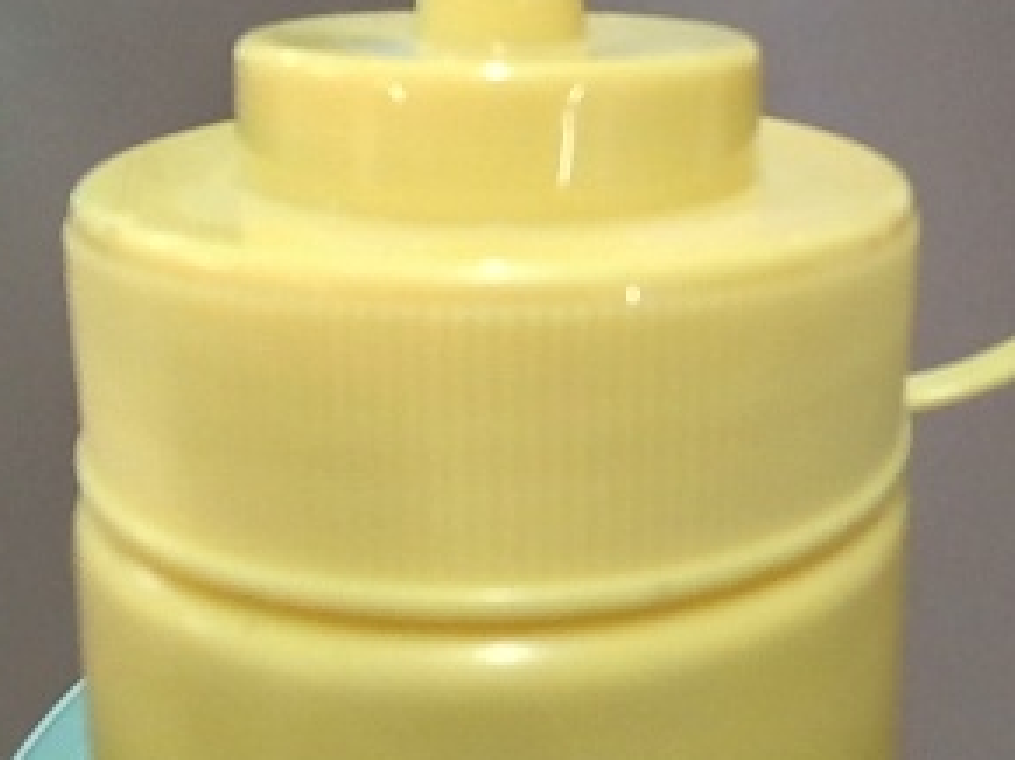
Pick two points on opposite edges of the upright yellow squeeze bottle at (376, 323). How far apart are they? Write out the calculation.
Physical size ≈ 5.4 cm
Edge pixels: (71, 323), (911, 323)
Apparent size = 911 - 71 = 840 px
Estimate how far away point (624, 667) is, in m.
0.080
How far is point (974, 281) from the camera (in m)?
0.580
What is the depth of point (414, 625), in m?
0.080
